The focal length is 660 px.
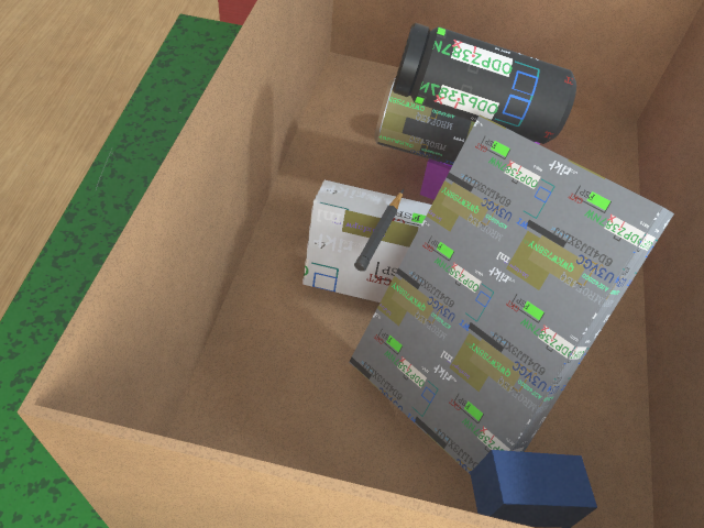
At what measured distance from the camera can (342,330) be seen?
1.962 ft

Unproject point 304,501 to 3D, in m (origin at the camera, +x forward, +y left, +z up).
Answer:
(0.320, 0.023, -0.114)

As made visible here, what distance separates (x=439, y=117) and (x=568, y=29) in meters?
0.23

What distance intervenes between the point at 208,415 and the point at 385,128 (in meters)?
0.31

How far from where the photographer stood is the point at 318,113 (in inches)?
30.09

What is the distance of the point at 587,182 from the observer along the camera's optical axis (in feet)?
1.45

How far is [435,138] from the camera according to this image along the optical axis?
0.63 meters

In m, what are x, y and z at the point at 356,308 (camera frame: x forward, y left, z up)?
(0.613, -0.005, -0.041)

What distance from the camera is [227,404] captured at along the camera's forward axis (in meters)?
0.55

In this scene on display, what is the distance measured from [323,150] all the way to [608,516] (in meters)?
0.45

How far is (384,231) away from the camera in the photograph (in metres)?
0.54

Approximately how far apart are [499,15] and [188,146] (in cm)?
46.0

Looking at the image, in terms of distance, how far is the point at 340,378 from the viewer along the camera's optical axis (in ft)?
1.87

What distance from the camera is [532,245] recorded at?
463 mm

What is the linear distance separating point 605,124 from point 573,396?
1.239ft

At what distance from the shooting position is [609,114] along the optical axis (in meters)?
0.81

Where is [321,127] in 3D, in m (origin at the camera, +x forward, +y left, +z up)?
(0.752, 0.034, 0.154)

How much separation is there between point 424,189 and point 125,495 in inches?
16.77
